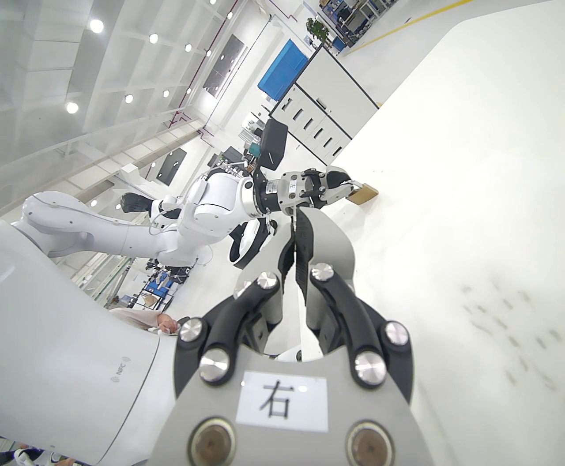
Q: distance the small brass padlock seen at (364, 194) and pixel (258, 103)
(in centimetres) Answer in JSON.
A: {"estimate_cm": 610.4}
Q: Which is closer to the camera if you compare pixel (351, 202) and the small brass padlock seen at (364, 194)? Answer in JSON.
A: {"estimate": "small brass padlock seen at (364, 194)"}
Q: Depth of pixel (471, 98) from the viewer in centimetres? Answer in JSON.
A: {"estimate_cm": 28.2}
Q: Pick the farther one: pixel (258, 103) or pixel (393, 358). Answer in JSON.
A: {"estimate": "pixel (258, 103)"}
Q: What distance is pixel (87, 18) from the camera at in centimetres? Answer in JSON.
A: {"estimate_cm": 231.8}
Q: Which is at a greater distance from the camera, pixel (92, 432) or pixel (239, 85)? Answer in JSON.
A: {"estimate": "pixel (239, 85)"}
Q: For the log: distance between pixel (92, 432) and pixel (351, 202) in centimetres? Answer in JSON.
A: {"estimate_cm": 54.5}
